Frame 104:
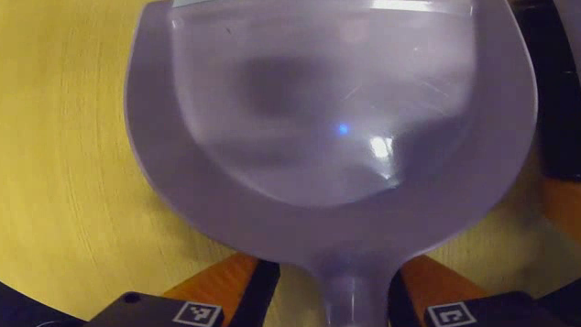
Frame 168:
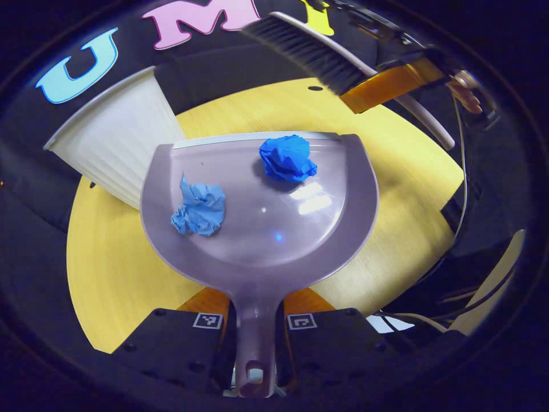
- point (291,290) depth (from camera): 10.5 cm
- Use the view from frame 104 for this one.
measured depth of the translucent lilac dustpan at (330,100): 14.7 cm
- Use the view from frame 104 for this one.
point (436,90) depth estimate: 13.9 cm
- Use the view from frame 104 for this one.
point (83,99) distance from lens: 16.2 cm
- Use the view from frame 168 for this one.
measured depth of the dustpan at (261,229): 14.7 cm
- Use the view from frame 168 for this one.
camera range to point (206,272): 11.6 cm
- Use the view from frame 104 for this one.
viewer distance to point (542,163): 14.2 cm
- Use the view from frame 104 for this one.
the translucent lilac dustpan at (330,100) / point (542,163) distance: 15.0 cm
